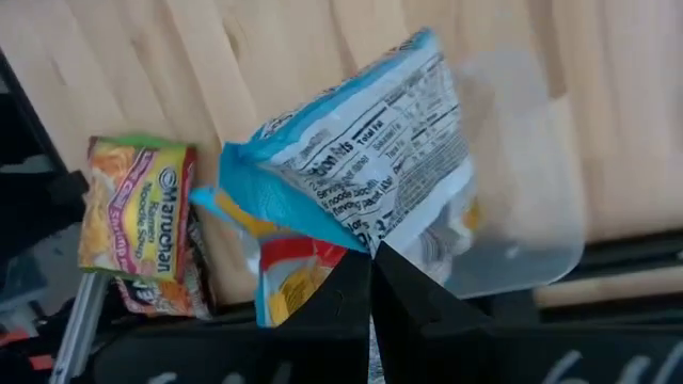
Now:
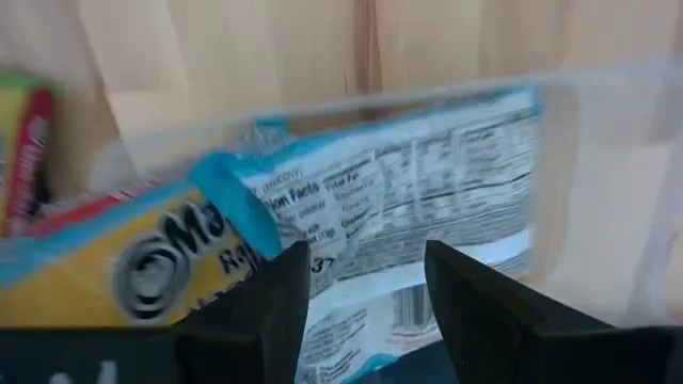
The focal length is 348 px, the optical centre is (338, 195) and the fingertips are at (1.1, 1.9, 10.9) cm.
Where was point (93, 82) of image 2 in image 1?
[212, 135]
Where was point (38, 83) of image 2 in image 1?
[189, 145]
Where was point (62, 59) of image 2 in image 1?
[197, 125]
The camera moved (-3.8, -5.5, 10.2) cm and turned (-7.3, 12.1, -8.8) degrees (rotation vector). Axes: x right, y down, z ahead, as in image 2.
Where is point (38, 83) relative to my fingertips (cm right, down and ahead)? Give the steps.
In image 1: (189, 145)
Lens distortion: small
Without the rotation = (189, 145) rotated by (7.3, -12.1, 8.8) degrees = (100, 57)
Shift in x = 100 - 38 = 62 px
Pixels from centre = 100 - 338 = -238 px
Depth = (focal length × move right - pixels from centre × move ahead) / shift = (348 × (-3.8) - (-238) × 10.2) / 62 = (-1322.4 - (-2427.6)) / 62 = 1105.2 / 62 = 17.8 cm
Right of the camera ≈ -15.5 cm
Down from the camera ≈ -5.9 cm
From the fingertips = (right, down, depth) - fingertips = (-15.5, -5.9, 17.8) - (1.1, 1.9, 10.9) = (-16.6, -7.8, 6.9) cm
Between the fingers? no
